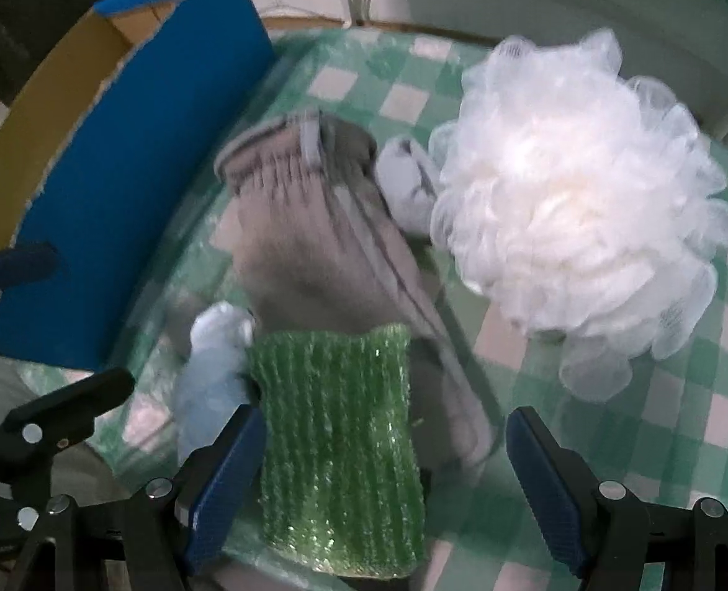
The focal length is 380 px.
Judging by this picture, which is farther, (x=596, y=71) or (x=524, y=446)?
(x=596, y=71)

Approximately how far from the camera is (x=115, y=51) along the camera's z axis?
1.004ft

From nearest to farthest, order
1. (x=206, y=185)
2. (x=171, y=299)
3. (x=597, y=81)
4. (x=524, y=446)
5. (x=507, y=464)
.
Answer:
1. (x=524, y=446)
2. (x=597, y=81)
3. (x=507, y=464)
4. (x=171, y=299)
5. (x=206, y=185)

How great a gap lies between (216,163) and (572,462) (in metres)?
0.208

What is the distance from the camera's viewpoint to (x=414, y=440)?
175mm

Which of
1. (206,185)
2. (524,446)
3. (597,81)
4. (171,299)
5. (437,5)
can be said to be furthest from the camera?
(437,5)

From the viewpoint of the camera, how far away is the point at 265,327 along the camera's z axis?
0.185 meters

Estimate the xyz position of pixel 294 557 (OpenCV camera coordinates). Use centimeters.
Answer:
(-3.2, 11.4, 13.8)

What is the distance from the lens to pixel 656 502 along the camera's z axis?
0.160 m

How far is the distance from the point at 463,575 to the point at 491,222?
178mm

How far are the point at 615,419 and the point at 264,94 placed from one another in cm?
33.9

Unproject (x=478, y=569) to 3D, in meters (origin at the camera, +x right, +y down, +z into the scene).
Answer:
(0.058, 0.143, 0.157)

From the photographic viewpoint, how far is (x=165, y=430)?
200 mm

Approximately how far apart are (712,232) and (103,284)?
0.348 metres

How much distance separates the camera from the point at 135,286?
0.247m

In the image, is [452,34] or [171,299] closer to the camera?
[171,299]

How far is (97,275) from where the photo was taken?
211 mm

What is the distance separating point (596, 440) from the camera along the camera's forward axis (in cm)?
18.3

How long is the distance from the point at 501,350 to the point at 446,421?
0.061 meters

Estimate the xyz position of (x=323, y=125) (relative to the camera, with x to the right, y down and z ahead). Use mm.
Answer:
(-20, -83, 175)

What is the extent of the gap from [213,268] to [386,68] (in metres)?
0.201

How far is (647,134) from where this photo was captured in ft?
0.383

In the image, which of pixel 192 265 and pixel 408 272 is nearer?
pixel 408 272
